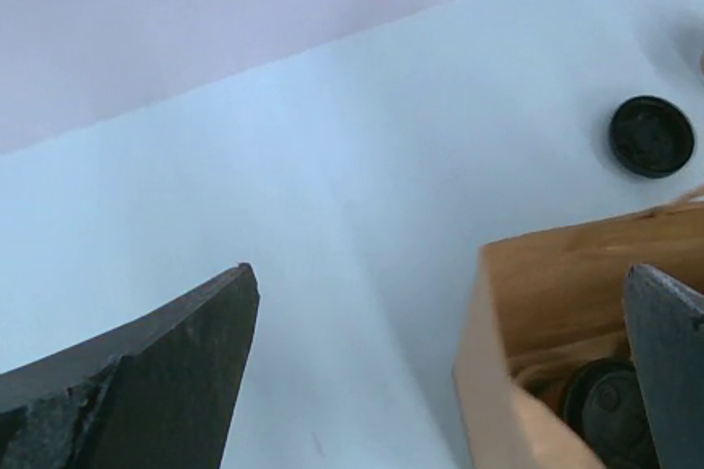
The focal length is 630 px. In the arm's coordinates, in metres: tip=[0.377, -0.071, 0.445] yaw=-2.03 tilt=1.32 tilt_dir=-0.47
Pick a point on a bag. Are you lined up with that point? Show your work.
Bag: at (567, 298)
Going straight down, the gripper lands at: (423, 429)
Offset right in the image ≈ 0.089 m
Offset up in the image ≈ 0.062 m
Image right, in the arm's axes = (cos(yaw), sin(yaw)) = (cos(-2.03), sin(-2.03)) = (-0.443, -0.896)
Image up, in the arm's axes = (-sin(yaw), cos(yaw)) = (0.896, -0.443)
Move = offset right · image right + offset up · image up = 0.089 · (-0.443, -0.896) + 0.062 · (0.896, -0.443) = (0.016, -0.107) m
Target = tip + move = (0.377, -0.071) + (0.016, -0.107) = (0.393, -0.178) m
Distance to move = √(0.016² + (-0.107)²) = 0.108 m
Lined up (within 0.02 m)? 0.108 ≥ 0.02, so no
